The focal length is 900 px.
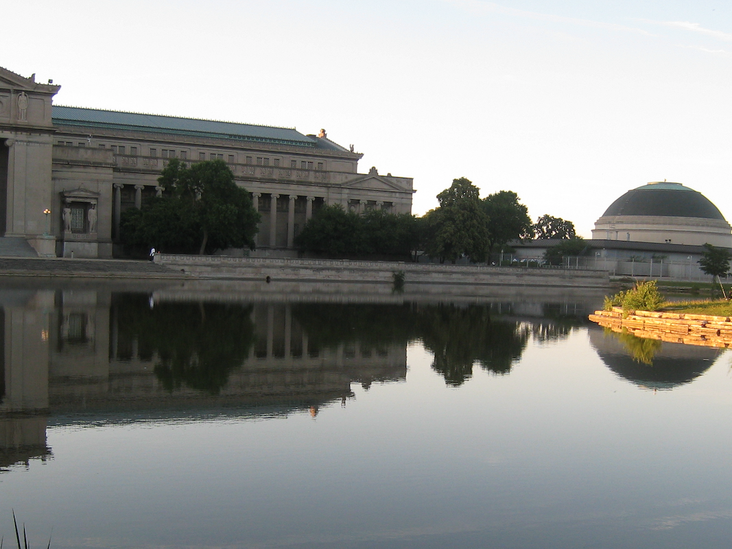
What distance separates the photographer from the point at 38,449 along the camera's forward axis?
33.4 ft

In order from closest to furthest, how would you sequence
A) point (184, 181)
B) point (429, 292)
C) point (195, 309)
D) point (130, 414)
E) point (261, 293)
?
point (130, 414) → point (195, 309) → point (261, 293) → point (429, 292) → point (184, 181)

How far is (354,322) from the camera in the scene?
2998 cm

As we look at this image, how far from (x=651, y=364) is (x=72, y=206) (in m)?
59.7

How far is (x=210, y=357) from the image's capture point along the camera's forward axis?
1865 cm

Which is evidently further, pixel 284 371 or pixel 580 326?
pixel 580 326

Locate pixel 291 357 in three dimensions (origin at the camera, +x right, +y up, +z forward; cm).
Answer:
(-159, -178, 1937)

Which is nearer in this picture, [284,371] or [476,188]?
[284,371]

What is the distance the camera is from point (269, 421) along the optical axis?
40.6 ft

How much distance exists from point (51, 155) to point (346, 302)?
3736cm

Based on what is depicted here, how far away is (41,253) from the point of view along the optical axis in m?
64.6

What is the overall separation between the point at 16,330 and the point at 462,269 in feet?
177

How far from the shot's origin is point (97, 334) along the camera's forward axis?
72.0 feet

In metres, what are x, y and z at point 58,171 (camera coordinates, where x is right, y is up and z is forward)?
(-24.31, 8.18, 72.67)

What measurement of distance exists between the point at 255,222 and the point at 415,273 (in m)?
13.5

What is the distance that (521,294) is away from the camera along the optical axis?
211 ft

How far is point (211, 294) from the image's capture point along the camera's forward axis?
4307cm

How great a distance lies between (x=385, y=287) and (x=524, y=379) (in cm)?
4577

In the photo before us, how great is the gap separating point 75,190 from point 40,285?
2900 centimetres

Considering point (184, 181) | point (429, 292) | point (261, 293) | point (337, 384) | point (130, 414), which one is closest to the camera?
point (130, 414)

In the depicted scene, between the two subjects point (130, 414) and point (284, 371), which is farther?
point (284, 371)

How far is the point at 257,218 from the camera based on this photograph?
73.4 metres

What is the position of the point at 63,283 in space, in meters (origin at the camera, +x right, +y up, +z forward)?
(-15.62, -0.45, 47.42)
